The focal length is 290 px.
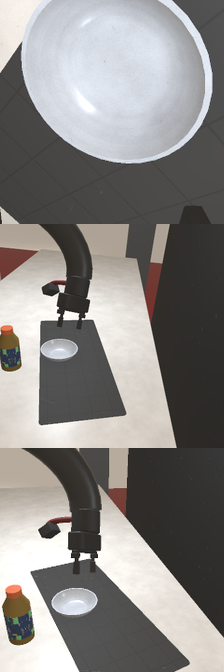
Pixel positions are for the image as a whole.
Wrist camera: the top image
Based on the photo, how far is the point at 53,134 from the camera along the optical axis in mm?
240

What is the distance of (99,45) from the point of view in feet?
0.592

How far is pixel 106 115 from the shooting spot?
0.202 metres

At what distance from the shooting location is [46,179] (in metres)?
0.276

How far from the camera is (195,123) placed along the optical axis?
6.21 inches

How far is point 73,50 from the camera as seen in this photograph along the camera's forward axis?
186 millimetres

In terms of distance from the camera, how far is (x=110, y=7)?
0.531 ft

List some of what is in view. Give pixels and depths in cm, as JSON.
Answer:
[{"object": "bowl", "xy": [116, 69], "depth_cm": 18.5}]

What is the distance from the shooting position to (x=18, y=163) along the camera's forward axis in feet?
0.916
